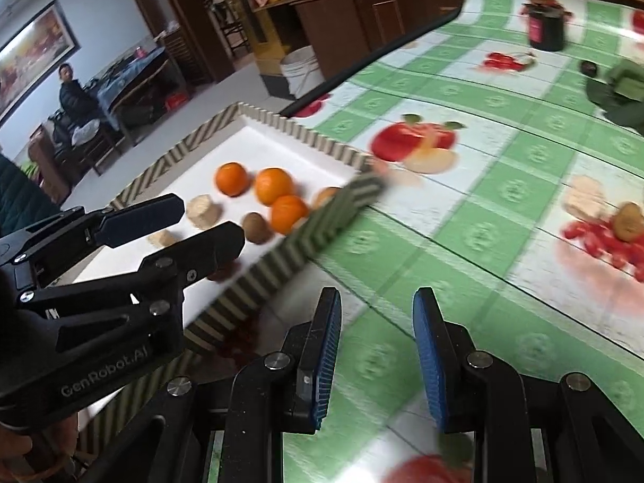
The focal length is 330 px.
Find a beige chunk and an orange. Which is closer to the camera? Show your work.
Beige chunk: at (585, 194), depth ≈ 18.5 cm
Orange: at (287, 208), depth ≈ 23.4 cm
Compare the depths: 18.5 < 23.4
Closer: beige chunk
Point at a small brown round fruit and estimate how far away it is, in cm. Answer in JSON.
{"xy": [258, 232], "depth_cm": 23.9}
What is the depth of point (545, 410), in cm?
6.3
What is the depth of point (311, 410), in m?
0.066
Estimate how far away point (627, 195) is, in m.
0.192
